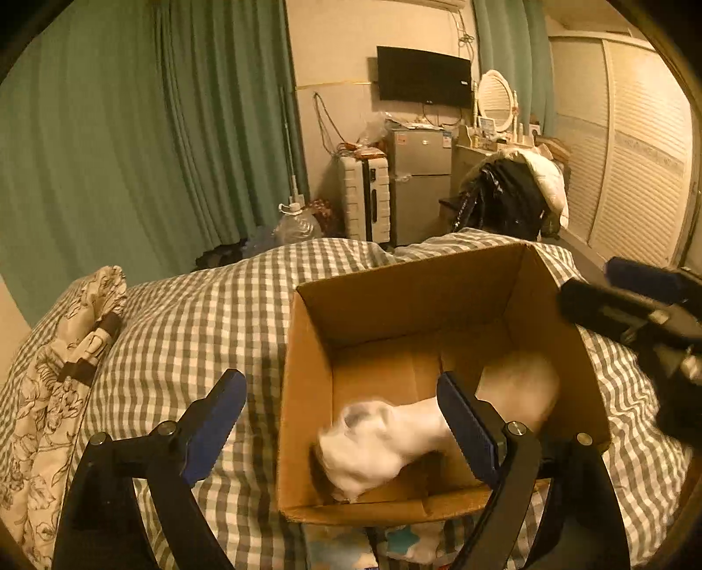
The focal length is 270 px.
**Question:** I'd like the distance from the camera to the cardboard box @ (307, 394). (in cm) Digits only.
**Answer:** 20.3

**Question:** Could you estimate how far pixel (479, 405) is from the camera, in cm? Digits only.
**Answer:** 8.0

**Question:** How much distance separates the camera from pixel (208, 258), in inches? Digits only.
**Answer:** 71.5

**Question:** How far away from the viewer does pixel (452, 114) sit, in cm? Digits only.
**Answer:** 152.7

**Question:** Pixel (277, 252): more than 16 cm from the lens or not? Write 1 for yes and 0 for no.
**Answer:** 1

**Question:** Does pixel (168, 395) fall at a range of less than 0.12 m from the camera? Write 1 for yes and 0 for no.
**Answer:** 0

